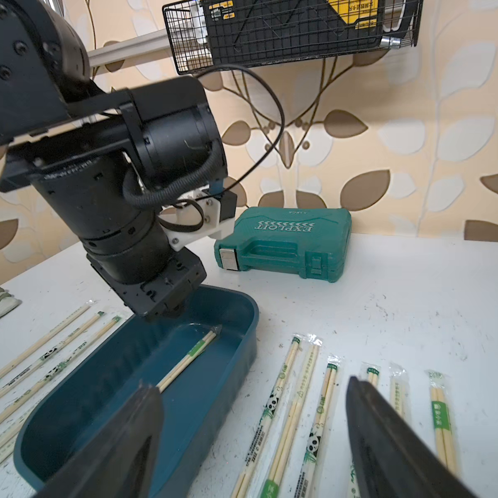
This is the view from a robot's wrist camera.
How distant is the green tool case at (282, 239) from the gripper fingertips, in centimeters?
approximately 42.9 centimeters
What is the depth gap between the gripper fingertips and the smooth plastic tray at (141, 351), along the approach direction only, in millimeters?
approximately 218 millimeters
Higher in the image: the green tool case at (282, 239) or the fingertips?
the green tool case at (282, 239)
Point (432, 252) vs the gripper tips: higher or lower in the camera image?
higher
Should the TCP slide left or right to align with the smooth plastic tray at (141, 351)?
left
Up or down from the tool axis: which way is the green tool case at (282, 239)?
down
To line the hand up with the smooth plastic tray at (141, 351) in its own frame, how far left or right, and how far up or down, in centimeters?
left 15.0 centimeters, then down 20.7 centimeters
